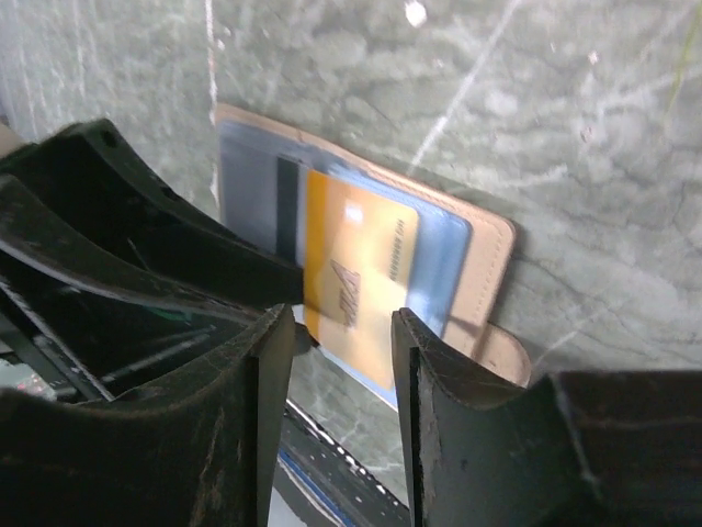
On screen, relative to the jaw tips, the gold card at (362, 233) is higher.
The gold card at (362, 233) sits 3.5 centimeters from the gripper's fingertips.
